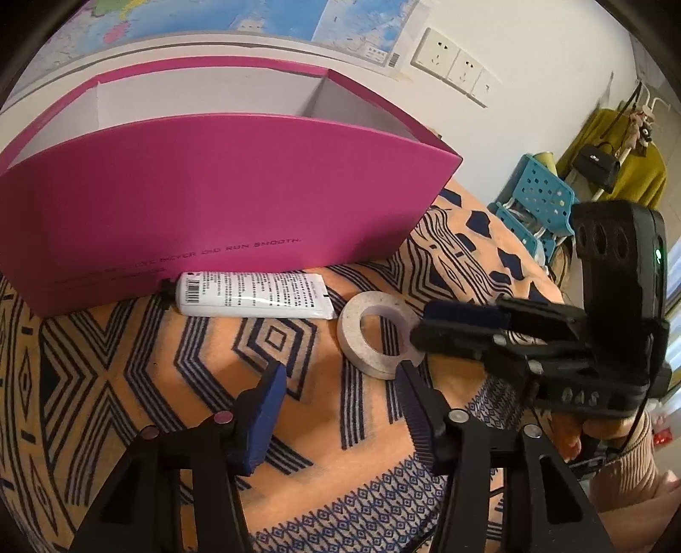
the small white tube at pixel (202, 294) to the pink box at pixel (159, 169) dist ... 6.7 cm
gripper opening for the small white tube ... 2.5 cm
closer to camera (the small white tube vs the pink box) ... the pink box
